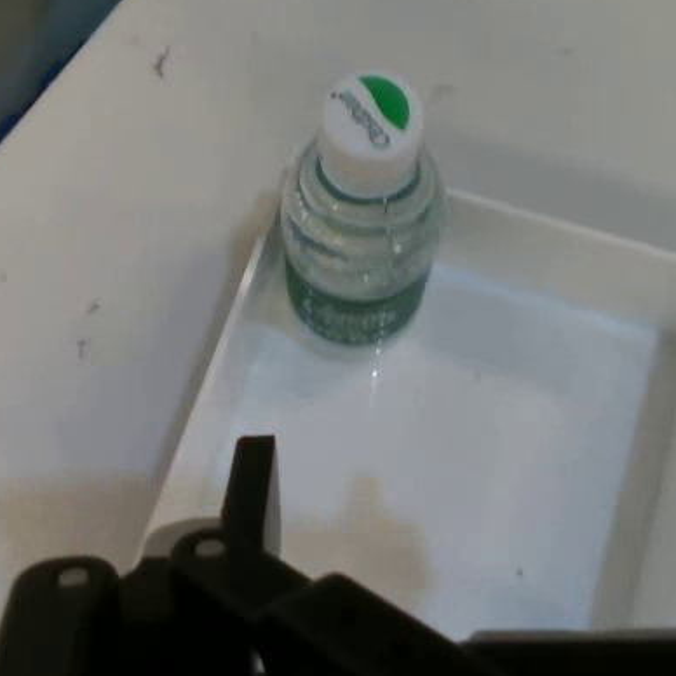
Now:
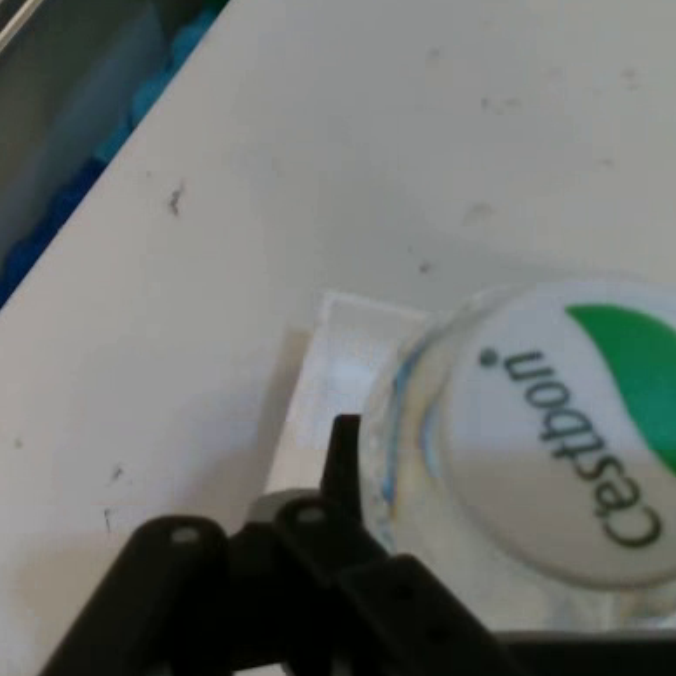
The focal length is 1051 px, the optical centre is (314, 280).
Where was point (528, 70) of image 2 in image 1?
out of view
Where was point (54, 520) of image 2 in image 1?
[32, 346]
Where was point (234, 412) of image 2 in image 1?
[203, 260]
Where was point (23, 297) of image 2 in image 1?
[12, 144]
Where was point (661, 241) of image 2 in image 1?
[608, 128]
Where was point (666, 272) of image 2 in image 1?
[610, 157]
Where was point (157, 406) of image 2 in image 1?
[132, 251]
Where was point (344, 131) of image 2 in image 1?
[322, 9]
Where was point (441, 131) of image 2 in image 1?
[414, 15]
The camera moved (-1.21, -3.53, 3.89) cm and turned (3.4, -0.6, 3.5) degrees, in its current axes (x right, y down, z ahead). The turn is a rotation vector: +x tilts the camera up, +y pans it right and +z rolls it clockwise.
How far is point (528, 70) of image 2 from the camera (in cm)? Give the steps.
Same point in image 1: out of view, so can't triangulate
Depth by eye ≈ 52.8 cm
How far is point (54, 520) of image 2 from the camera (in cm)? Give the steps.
Same point in image 1: (32, 346)
Lens distortion: small
With the camera's turn undone = (32, 346) rotated by (-3.4, 0.6, -3.5) degrees = (49, 425)
Disparity in y = 425 − 520 = -95 px
Pixels from centre = 425 − 280 = 145 px
Depth = (focal length × move down − pixels from centre × move ahead) ÷ disparity = (1051 × (-3.53) − 145 × 3.89) ÷ (-95) = (-3710.03 − 564.05) ÷ (-95) = -4274.08 ÷ (-95) = 45.0 cm
